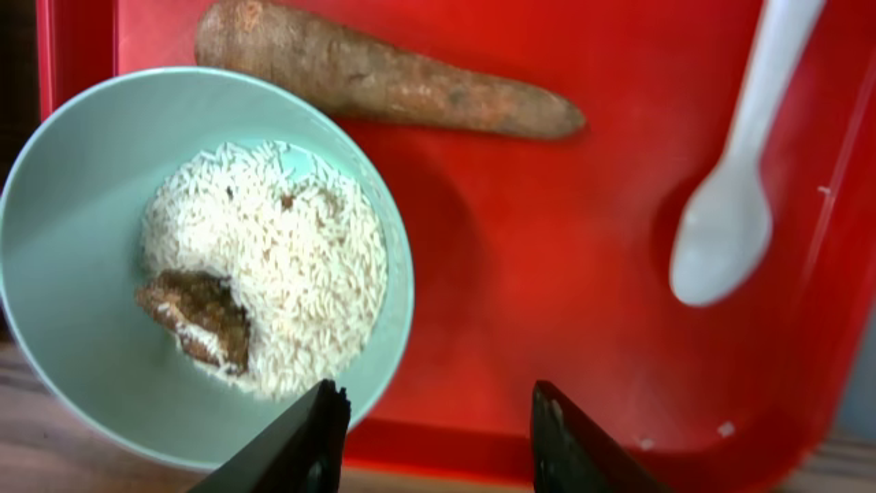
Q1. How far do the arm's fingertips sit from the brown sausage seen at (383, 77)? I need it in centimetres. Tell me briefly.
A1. It's 9.9 cm.

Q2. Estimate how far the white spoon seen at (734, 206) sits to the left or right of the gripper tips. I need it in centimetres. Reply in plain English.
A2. For the white spoon seen at (734, 206): 11.4 cm to the right.

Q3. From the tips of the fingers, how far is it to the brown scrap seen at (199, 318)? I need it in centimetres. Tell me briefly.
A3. 9.8 cm away.

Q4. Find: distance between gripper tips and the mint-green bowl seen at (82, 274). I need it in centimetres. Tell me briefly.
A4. 13.6 cm in a straight line.

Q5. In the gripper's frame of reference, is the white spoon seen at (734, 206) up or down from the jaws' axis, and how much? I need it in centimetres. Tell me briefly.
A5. Shift 1.2 cm up to line up.

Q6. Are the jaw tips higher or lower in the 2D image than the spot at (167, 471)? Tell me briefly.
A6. The jaw tips are higher in the 2D image.

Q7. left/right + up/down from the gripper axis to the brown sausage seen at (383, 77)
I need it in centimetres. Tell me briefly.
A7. Shift 1.6 cm to the left and 5.9 cm up.

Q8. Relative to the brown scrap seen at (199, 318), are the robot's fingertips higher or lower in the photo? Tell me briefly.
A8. In the photo, the robot's fingertips appear lower than the brown scrap seen at (199, 318).

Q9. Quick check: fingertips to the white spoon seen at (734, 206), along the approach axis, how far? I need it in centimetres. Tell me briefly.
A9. Around 8.8 cm to go.

